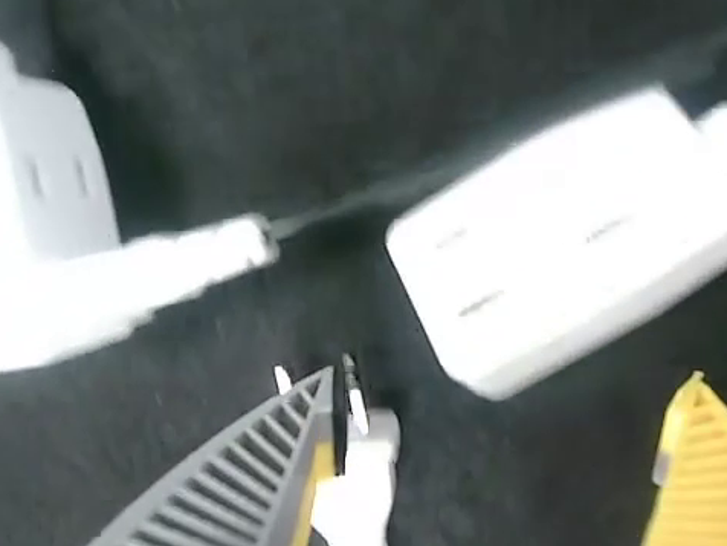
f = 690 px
Measured from the camera, pixel column 57, row 513 is 15.4 centimetres away.
distance from pixel column 326, row 418 to the white oblong outlet block @ column 578, row 254 is roughly 4.7 centimetres
Judging by eye, pixel column 127, row 369 is 14.6 centimetres from the camera.
The z-distance from the camera to the white L-shaped outlet block @ column 12, row 216 is 11.4 centimetres.
The range from the camera to the white oblong outlet block @ column 578, row 254 is 10.2 centimetres.
The 3D distance between the small white two-prong plug @ column 361, row 514 and the white L-shaped outlet block @ column 12, row 216 comes to 8.0 centimetres.
